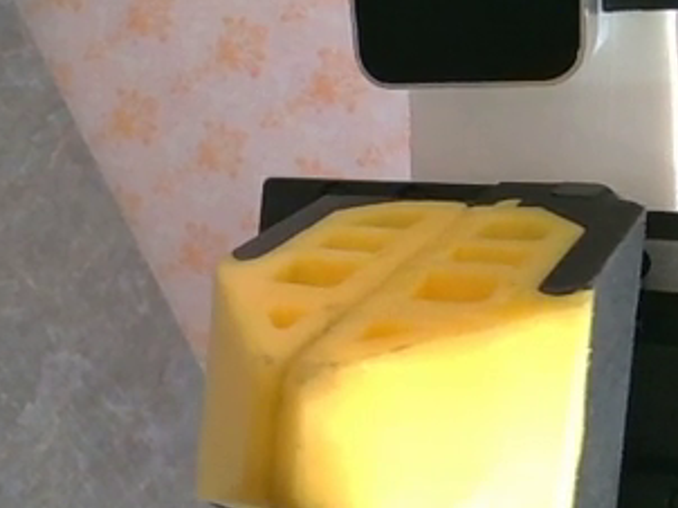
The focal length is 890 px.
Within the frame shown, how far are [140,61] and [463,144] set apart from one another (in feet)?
2.26

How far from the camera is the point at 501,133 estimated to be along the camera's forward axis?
172 mm

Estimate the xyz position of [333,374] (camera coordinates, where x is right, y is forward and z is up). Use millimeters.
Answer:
(-1, 87, -12)

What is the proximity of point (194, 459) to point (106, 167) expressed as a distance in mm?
302

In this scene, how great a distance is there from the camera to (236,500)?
0.09 m

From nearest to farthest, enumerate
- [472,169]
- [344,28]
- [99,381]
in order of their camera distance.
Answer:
[472,169] → [99,381] → [344,28]

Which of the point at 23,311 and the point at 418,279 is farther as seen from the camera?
the point at 23,311

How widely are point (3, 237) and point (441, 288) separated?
57.1 cm

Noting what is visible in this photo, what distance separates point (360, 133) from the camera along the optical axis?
0.76m

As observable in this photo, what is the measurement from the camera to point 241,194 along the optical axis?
0.80 metres

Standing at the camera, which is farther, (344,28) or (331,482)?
(344,28)

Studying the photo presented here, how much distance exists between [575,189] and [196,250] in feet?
2.28

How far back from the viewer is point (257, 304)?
0.341 ft

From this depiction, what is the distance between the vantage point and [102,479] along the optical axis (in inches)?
23.43

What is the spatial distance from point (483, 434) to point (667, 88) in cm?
9.4

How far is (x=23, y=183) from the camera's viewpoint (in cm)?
67.2

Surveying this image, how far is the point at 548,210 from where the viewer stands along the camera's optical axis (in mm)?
134

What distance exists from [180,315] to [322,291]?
0.72 metres

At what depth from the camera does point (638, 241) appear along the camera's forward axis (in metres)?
0.13

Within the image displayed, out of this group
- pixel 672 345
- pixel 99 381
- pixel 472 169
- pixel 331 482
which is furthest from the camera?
pixel 99 381

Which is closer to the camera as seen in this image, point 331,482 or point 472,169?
point 331,482

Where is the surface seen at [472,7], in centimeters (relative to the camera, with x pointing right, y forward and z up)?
(2.3, 15.8, 4.3)

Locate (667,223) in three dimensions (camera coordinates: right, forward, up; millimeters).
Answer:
(57, 159, 5)
